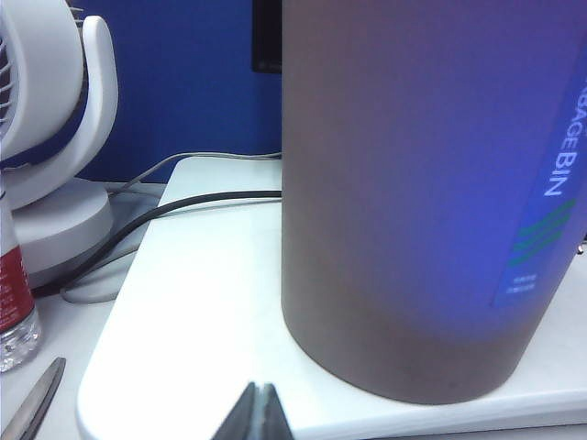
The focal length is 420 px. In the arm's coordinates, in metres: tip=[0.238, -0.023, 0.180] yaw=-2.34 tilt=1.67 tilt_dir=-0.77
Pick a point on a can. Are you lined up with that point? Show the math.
Can: pixel (431, 203)
Going straight down, the gripper lands: below the image
Error right in the image ≈ 0.061 m
Error up in the image ≈ 0.090 m
Image right, in the arm's axes = (cos(yaw), sin(yaw)) = (cos(-2.34), sin(-2.34)) = (-0.696, -0.718)
Image up, in the arm's axes = (-sin(yaw), cos(yaw)) = (0.718, -0.696)
Move = error right * image right + error up * image up = 0.061 * (-0.696, -0.718) + 0.090 * (0.718, -0.696) = (0.022, -0.106) m
New position = tip + move = (0.238, -0.023) + (0.022, -0.106) = (0.260, -0.129) m
Distance to move = sqrt(0.022^2 + (-0.106)^2) = 0.108 m
Lined up (within 0.02 m)? 0.108 >= 0.02, so no
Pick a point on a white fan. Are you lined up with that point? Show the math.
White fan: pixel (53, 82)
Going straight down, the gripper lands: below the image
Error right in the image ≈ -0.192 m
Error up in the image ≈ 0.275 m
Image right, in the arm's axes = (cos(yaw), sin(yaw)) = (cos(-2.34), sin(-2.34)) = (-0.696, -0.718)
Image up, in the arm's axes = (-sin(yaw), cos(yaw)) = (0.718, -0.696)
Move = error right * image right + error up * image up = -0.192 * (-0.696, -0.718) + 0.275 * (0.718, -0.696) = (0.331, -0.054) m
New position = tip + move = (0.238, -0.023) + (0.331, -0.054) = (0.569, -0.077) m
Distance to move = sqrt(0.331^2 + (-0.054)^2) = 0.335 m
Lined up (within 0.02 m)? 0.335 >= 0.02, so no
